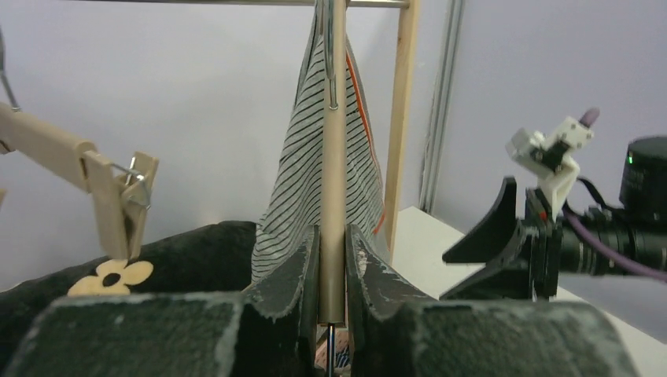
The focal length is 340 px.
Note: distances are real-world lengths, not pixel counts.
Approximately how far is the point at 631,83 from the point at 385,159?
21.05 inches

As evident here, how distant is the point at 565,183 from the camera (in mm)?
285

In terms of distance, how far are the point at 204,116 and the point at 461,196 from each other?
0.737m

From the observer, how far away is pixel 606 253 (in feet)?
0.909

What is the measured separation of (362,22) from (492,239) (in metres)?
0.568

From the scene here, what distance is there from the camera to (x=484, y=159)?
0.913 metres

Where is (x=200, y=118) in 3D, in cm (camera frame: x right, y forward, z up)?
(-25.2, 62.0, 13.1)

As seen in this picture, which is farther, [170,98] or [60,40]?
[170,98]

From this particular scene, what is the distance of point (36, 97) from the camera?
1.568ft

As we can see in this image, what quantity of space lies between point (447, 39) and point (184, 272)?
81.9cm

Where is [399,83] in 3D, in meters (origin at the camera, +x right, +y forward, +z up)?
(0.088, 0.496, 0.155)

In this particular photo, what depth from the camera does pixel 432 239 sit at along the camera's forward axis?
3.056 ft

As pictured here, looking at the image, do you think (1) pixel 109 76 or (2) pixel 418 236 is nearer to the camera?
(1) pixel 109 76

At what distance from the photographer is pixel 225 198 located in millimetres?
706

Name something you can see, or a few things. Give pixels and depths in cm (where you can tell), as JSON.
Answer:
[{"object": "striped underwear", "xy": [295, 181], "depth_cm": 18.2}, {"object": "hanger rod", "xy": [333, 181]}]

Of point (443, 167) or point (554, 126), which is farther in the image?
point (443, 167)

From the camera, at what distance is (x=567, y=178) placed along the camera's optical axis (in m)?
0.280

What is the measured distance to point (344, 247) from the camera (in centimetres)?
11.4
